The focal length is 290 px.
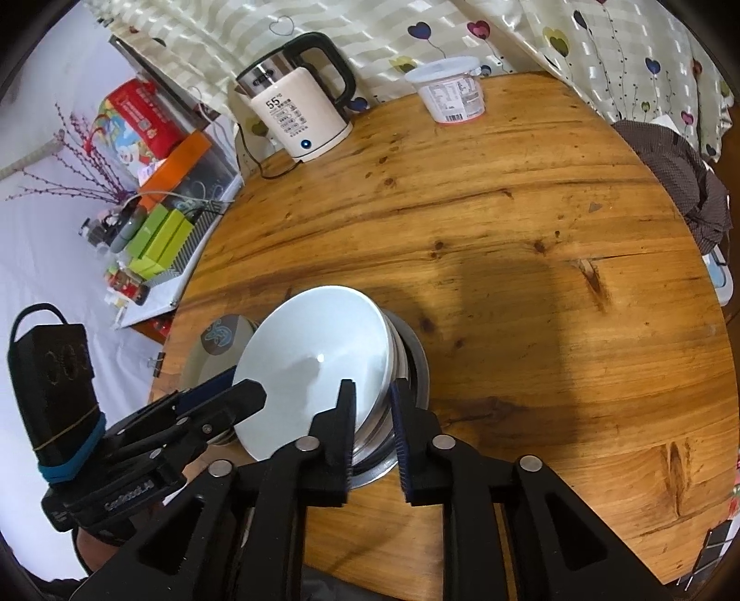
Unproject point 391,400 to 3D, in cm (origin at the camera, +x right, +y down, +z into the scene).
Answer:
(0.9, 3.6, 11.5)

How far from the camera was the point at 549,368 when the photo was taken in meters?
0.156

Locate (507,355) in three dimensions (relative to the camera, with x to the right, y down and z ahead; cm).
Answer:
(9.3, 2.9, 17.5)

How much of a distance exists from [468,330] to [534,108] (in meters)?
0.373

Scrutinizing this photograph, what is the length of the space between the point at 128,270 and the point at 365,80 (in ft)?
2.829

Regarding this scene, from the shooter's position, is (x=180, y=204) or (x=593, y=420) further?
(x=180, y=204)

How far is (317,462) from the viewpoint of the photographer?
0.239 feet

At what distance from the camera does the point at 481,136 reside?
0.300m

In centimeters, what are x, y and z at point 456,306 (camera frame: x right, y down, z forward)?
(6.6, -0.5, 21.1)

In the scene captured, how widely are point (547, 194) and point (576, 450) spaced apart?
221 millimetres

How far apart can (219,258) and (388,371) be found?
0.470 metres

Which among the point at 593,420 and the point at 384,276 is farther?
the point at 384,276

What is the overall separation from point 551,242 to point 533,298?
0.186 feet

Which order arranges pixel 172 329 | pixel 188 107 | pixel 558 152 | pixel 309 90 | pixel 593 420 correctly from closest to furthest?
pixel 593 420
pixel 558 152
pixel 309 90
pixel 172 329
pixel 188 107

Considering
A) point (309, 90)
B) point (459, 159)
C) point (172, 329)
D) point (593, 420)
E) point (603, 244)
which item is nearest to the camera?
point (593, 420)

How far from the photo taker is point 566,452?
126 millimetres

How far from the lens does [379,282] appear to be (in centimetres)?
25.8

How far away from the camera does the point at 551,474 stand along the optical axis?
0.057 meters

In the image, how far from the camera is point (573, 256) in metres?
0.178

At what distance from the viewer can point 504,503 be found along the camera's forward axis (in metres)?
0.062

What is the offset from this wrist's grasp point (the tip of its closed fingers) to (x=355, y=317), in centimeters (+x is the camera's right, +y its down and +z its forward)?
(-1.0, -3.4, 4.0)

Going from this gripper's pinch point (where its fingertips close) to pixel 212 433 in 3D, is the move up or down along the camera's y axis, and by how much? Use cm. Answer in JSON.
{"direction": "down", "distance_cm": 2.6}

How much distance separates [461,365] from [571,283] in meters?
0.105

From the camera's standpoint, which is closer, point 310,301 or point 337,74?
point 310,301

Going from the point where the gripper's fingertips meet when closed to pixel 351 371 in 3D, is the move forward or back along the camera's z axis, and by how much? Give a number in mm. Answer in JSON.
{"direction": "forward", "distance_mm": 43}

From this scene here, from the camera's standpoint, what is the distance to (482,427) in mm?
160

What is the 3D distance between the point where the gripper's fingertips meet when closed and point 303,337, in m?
0.076
